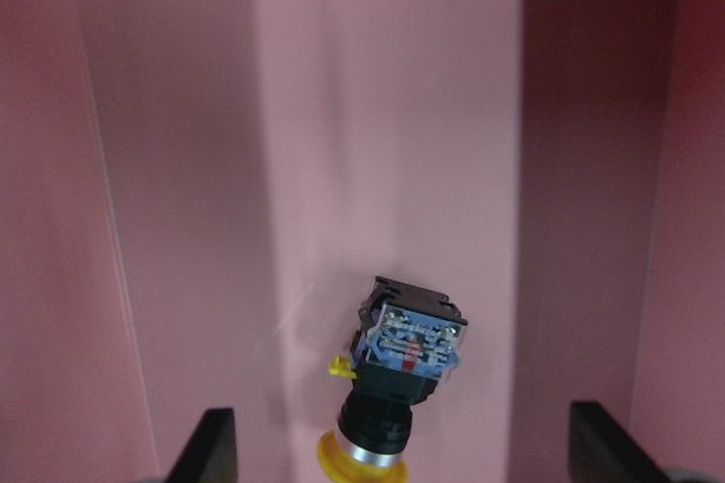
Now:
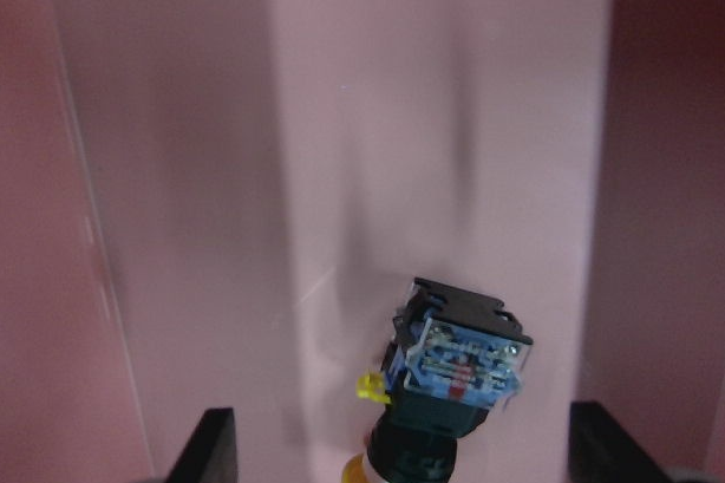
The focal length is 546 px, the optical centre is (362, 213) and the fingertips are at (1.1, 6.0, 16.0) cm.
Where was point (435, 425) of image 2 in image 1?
[392, 394]
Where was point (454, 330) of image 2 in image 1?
[404, 313]
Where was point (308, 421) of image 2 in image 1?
[289, 401]
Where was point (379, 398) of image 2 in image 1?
[347, 374]
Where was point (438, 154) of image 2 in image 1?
[391, 175]
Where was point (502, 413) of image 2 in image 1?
[446, 384]
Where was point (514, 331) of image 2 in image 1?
[454, 315]
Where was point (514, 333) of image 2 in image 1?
[453, 316]
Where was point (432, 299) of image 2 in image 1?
[389, 292]
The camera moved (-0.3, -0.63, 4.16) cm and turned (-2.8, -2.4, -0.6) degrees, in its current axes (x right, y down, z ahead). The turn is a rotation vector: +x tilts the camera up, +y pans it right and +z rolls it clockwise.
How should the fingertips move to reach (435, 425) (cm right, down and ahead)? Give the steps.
In image 1: (392, 394)
Lens distortion: small
Corrected for the turn = (392, 394) rotated by (2.8, 2.4, 0.6) degrees = (413, 366)
Disparity in y = 366 − 425 = -59 px
Pixels from centre = 366 − 213 = 153 px
Depth = (focal length × move down − pixels from centre × move ahead) ÷ disparity = (546 × (-0.63) − 153 × 4.16) ÷ (-59) = (-343.98 − 636.48) ÷ (-59) = -980.46 ÷ (-59) = 16.6 cm
Right of the camera = (x − centre x) × depth ÷ focal length = (435 − 362) × 16.6 ÷ 546 = 2.2 cm
Down from the camera = (y − centre y) × depth ÷ focal length = (425 − 213) × 16.6 ÷ 546 = 6.4 cm
Offset = (right, down, depth) − fingertips = (2.2, 6.4, 16.6) − (1.1, 6.0, 16.0) = (1.1, 0.4, 0.6) cm
Is that point where the fingertips would close? maybe
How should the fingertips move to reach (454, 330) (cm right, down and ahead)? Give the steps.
In image 1: (404, 313)
Lens distortion: small
Corrected for the turn = (404, 313) rotated by (2.8, 2.4, 0.6) degrees = (426, 287)
Disparity in y = 287 − 330 = -43 px
Pixels from centre = 287 − 213 = 74 px
Depth = (focal length × move down − pixels from centre × move ahead) ÷ disparity = (546 × (-0.63) − 74 × 4.16) ÷ (-43) = (-343.98 − 307.84) ÷ (-43) = -651.82 ÷ (-43) = 15.2 cm
Right of the camera = (x − centre x) × depth ÷ focal length = (454 − 362) × 15.2 ÷ 546 = 2.6 cm
Down from the camera = (y − centre y) × depth ÷ focal length = (330 − 213) × 15.2 ÷ 546 = 3.3 cm
Offset = (right, down, depth) − fingertips = (2.6, 3.3, 15.2) − (1.1, 6.0, 16.0) = (1.5, -2.7, -0.8) cm
Is that point where the fingertips would close? no
